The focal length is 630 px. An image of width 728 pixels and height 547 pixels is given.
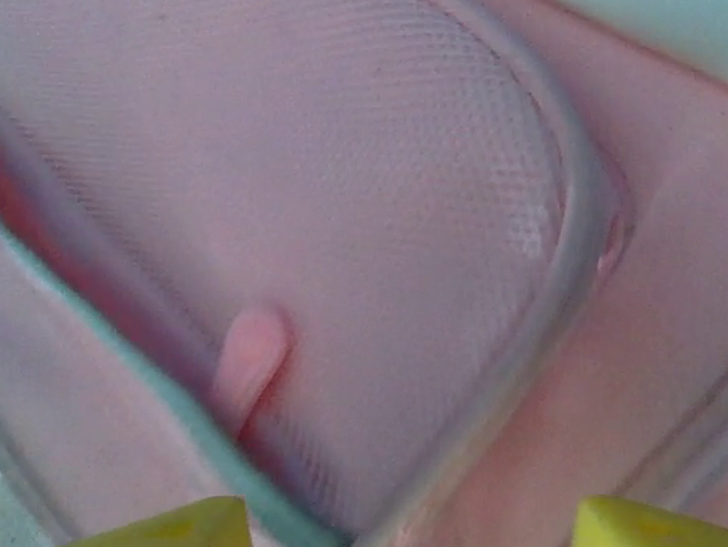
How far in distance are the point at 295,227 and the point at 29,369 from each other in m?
0.091

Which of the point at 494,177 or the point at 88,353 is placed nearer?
the point at 494,177

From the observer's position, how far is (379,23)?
118mm

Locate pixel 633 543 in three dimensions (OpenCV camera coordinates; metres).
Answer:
(0.032, 0.032, 0.070)

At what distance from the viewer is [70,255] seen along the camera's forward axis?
16.1cm

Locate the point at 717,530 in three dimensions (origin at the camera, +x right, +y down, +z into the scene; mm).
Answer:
(43, 31, 72)

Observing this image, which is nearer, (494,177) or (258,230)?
(494,177)

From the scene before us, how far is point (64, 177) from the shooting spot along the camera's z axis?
170 mm

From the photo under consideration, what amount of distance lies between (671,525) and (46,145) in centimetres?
17.4

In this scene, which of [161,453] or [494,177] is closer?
[494,177]

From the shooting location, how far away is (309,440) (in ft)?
0.386

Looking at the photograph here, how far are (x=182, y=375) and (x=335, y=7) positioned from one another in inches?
3.19

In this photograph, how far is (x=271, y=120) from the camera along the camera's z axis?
0.129 m

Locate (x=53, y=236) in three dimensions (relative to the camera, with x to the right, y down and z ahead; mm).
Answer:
(-80, -9, 166)

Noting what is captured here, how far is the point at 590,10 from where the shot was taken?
0.334 ft

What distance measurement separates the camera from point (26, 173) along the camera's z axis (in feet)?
0.583

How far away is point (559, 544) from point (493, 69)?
82 millimetres

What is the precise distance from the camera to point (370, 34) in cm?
11.9

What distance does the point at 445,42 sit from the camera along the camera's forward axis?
112mm

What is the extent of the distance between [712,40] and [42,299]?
0.158m
